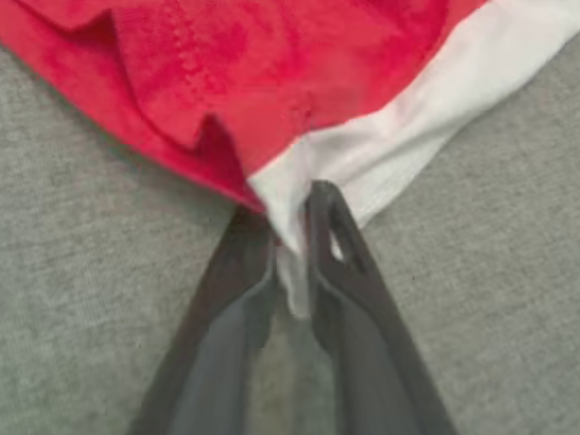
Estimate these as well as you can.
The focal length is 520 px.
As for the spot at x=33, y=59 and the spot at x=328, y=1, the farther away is the spot at x=328, y=1.
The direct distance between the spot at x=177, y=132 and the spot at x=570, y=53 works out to 123 mm.
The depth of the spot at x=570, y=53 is 151 mm.
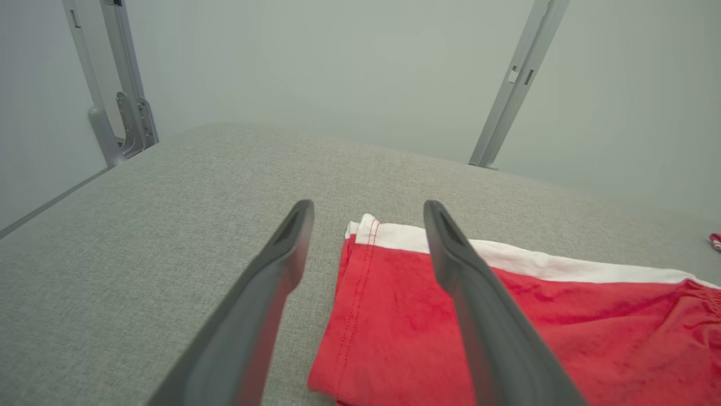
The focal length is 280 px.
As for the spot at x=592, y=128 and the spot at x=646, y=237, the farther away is the spot at x=592, y=128.
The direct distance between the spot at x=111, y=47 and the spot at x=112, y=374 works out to 778 mm.
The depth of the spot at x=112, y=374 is 143 mm.
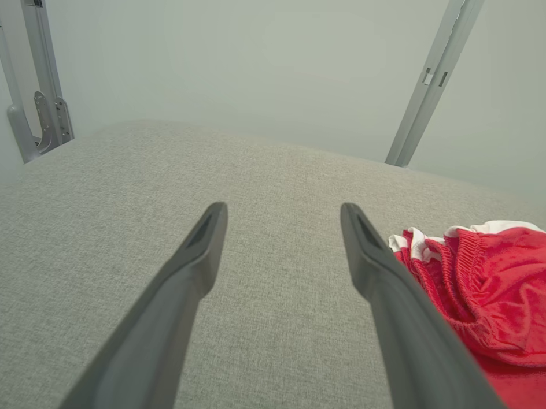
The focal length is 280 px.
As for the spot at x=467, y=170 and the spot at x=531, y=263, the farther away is the spot at x=467, y=170.
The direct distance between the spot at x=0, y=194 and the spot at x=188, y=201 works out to 169 mm.
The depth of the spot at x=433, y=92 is 600 mm.
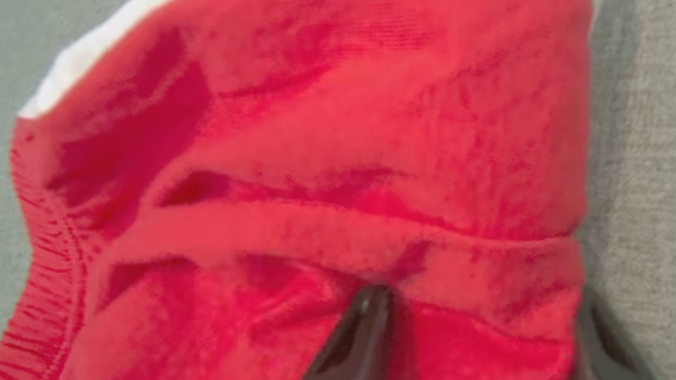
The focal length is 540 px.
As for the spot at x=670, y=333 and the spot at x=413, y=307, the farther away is the spot at x=413, y=307.
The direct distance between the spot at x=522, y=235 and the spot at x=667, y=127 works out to 37 mm.
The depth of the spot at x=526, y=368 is 91 mm.
